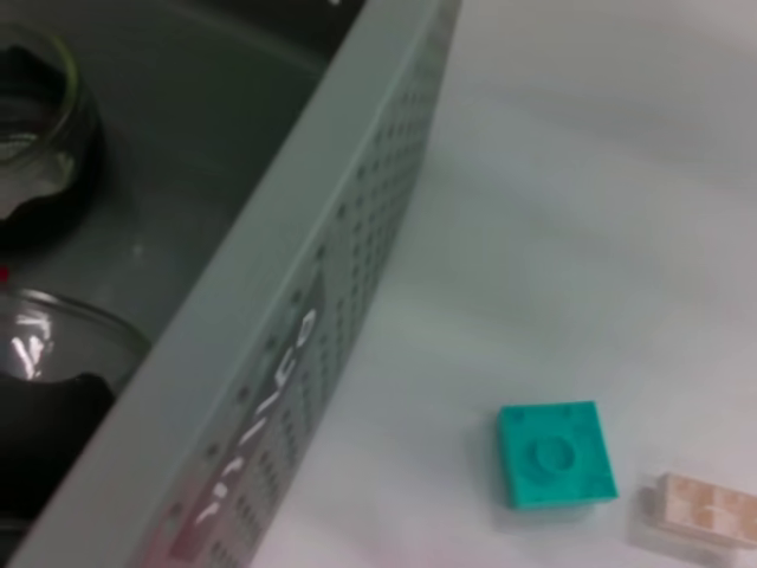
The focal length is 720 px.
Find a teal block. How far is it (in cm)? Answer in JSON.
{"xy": [556, 460], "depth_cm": 23.2}
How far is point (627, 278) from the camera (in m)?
0.273
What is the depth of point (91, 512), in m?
0.074
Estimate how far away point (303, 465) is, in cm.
23.3
